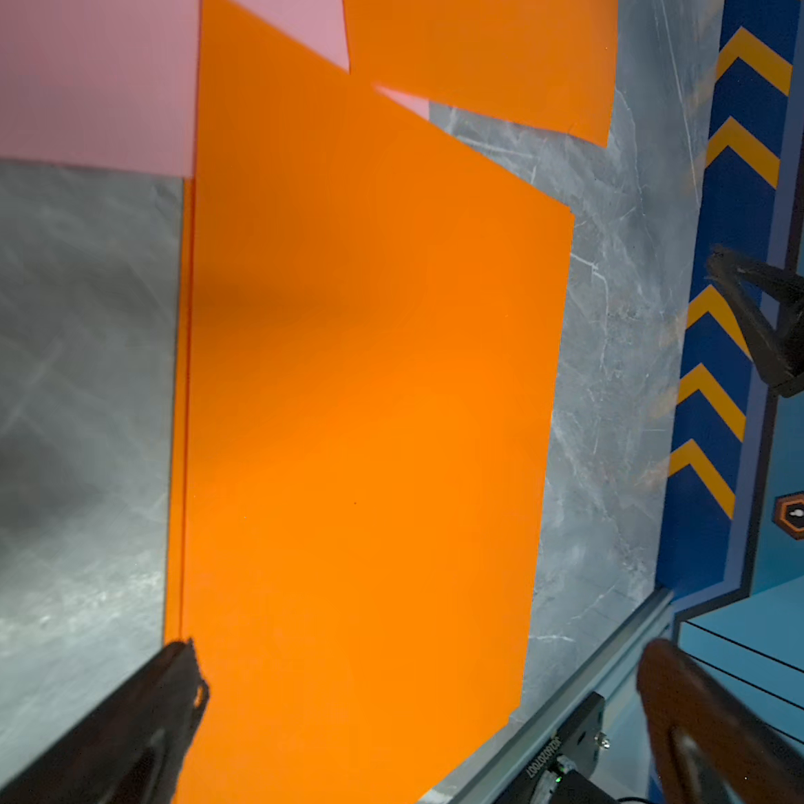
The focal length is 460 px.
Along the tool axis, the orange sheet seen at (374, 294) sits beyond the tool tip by 12 centimetres.
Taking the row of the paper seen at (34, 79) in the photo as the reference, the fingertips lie below it.
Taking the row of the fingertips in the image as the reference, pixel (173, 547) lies above it.
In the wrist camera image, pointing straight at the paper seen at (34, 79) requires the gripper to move up.
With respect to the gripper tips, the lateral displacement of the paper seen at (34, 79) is 9 centimetres left.
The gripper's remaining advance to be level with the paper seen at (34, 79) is 6 centimetres.
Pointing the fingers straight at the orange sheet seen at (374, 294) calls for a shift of 2 centimetres left and 4 centimetres up.
